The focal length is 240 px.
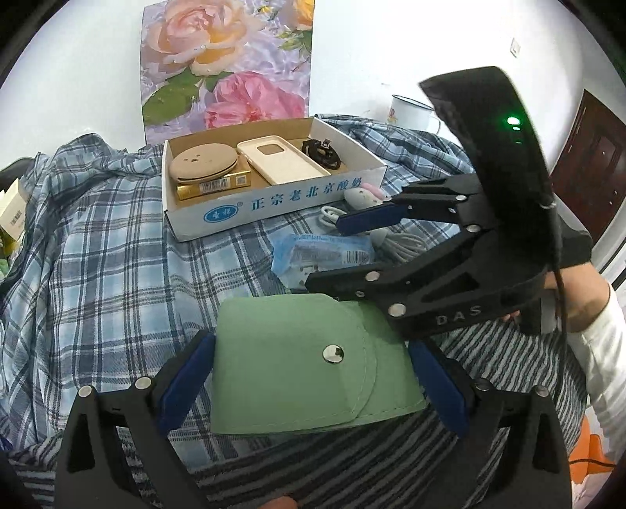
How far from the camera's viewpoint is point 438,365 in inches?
3.17

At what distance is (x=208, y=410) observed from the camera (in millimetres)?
115

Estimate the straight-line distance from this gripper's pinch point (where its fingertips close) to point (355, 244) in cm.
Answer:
7.4

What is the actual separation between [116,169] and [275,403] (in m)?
0.367

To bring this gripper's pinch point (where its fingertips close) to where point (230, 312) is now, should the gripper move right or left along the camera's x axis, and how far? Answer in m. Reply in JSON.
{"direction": "left", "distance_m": 0.042}

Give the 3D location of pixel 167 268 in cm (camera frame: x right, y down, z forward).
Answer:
(-12.5, 0.4, 17.9)

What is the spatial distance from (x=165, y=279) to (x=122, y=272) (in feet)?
0.173

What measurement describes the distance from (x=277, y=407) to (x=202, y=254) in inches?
5.91

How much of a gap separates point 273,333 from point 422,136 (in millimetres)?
526

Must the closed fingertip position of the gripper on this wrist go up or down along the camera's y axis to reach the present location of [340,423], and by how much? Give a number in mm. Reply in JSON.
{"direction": "down", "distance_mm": 29}

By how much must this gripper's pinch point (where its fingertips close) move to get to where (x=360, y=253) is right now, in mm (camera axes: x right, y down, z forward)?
(35, -43, 43)

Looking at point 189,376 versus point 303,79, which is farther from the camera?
point 303,79

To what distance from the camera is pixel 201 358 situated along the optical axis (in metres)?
0.090

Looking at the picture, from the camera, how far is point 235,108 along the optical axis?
32.7cm

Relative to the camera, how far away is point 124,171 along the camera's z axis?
245 mm

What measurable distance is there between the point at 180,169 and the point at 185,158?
0.025 metres

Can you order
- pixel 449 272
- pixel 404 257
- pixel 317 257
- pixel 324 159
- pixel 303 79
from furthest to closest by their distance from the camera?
1. pixel 303 79
2. pixel 324 159
3. pixel 404 257
4. pixel 317 257
5. pixel 449 272

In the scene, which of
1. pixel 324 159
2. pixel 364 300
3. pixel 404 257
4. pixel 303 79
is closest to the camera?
pixel 364 300

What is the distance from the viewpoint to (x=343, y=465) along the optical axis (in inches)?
3.55

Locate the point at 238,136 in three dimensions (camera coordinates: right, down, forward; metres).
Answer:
(-0.111, -0.190, 0.311)

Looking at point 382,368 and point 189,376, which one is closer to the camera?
point 189,376

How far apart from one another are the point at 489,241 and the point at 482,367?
108mm

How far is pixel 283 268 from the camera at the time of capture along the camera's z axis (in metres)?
0.168

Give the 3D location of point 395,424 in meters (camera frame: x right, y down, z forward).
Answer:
(0.047, 0.091, 0.109)

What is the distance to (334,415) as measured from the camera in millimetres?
84

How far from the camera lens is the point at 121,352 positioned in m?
0.126

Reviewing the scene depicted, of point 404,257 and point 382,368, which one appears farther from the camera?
point 404,257
